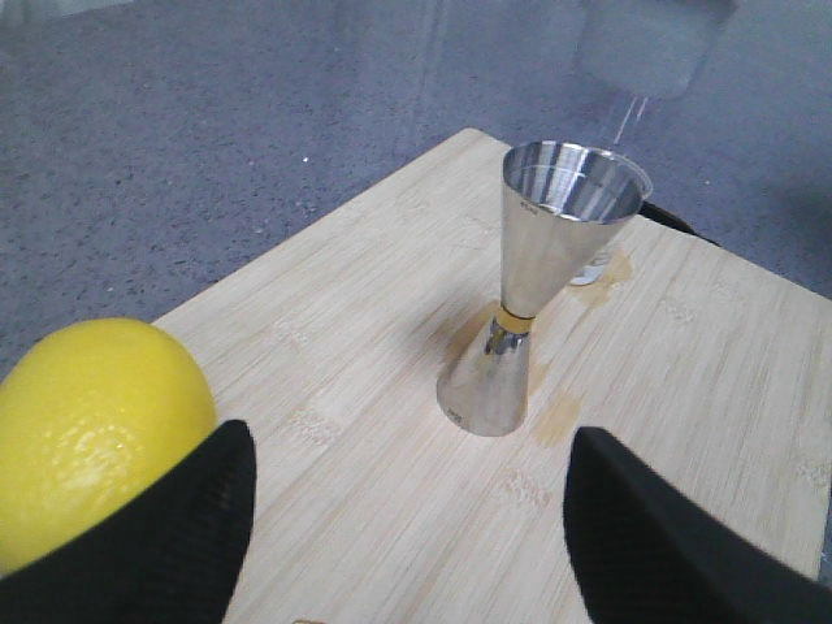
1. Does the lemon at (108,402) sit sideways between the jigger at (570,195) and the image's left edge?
yes
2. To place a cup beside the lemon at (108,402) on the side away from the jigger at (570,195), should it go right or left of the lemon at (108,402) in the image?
left
